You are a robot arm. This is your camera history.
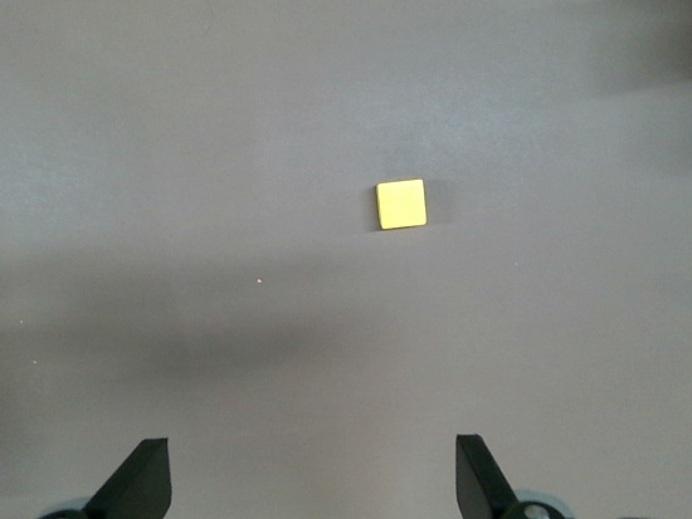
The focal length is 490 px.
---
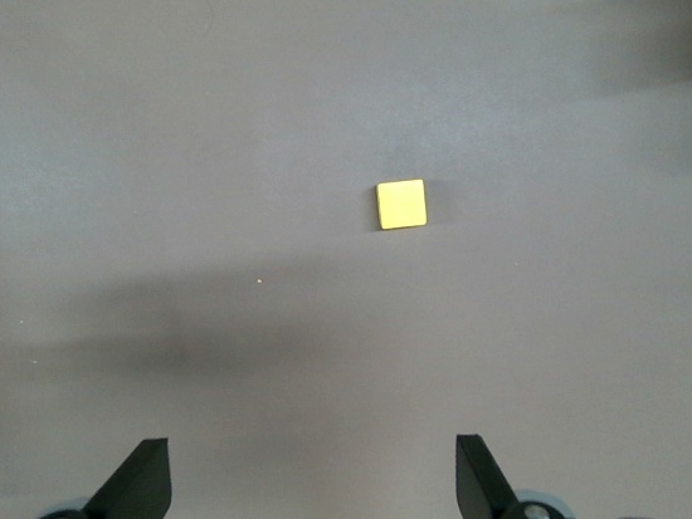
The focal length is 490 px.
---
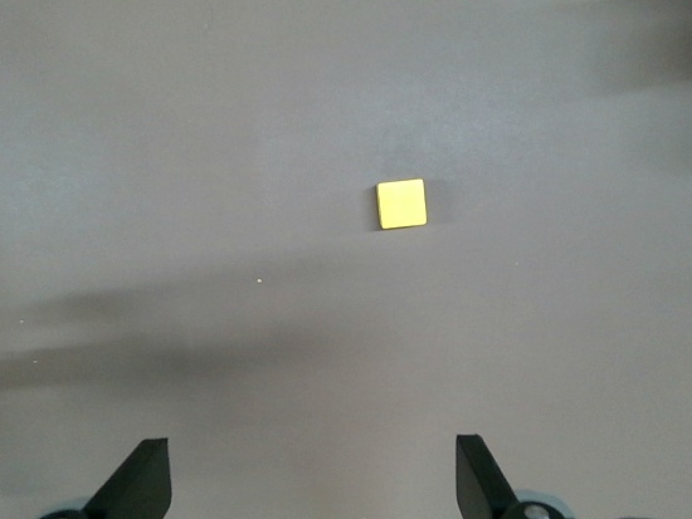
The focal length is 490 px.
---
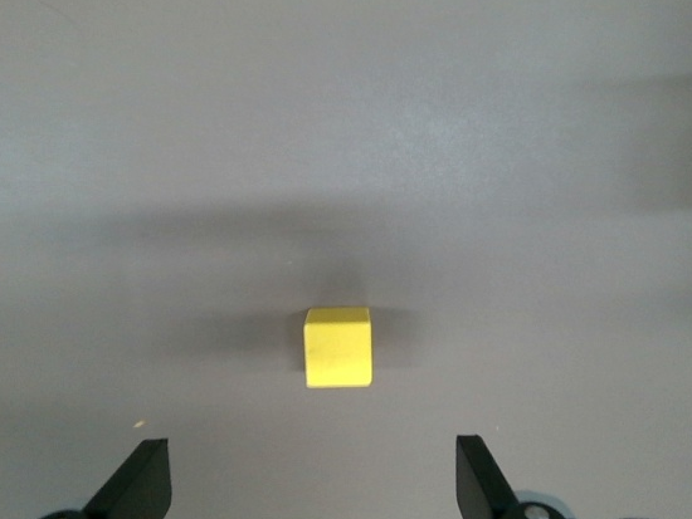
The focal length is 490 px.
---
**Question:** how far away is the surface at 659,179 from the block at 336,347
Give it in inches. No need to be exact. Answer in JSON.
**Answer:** {"estimate_in": 11}

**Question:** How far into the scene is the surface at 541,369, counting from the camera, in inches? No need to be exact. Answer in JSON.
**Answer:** {"estimate_in": 16}

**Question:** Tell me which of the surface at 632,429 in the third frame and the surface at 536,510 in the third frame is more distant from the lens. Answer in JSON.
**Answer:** {"estimate": "surface at 632,429 in the third frame"}

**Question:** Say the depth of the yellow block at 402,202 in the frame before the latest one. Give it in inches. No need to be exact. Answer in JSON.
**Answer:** {"estimate_in": 21}

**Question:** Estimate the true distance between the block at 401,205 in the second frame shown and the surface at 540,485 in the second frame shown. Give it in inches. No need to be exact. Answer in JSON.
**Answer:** {"estimate_in": 16}

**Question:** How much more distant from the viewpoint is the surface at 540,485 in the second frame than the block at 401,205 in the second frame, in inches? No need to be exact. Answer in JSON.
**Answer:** {"estimate_in": 3}

